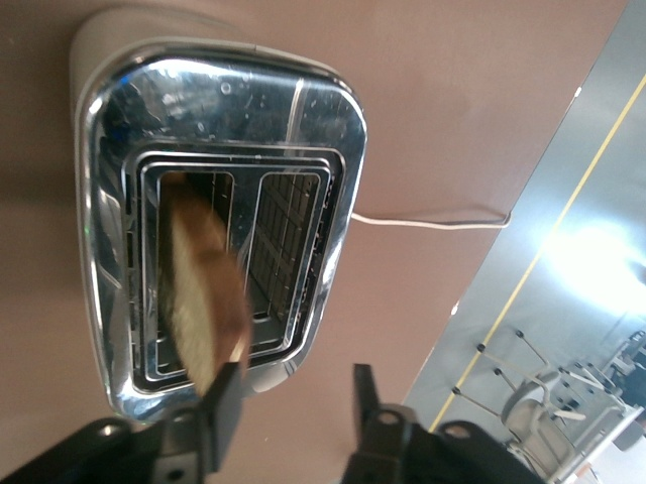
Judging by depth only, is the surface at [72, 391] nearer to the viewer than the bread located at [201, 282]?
No.
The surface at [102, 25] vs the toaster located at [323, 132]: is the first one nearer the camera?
No.
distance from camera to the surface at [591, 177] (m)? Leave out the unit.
2.538
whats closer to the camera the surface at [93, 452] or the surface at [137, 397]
surface at [93, 452]
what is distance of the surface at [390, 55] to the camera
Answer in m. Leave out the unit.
0.420
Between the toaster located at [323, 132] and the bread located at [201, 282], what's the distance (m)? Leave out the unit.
0.103
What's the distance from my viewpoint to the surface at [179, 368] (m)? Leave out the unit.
0.262
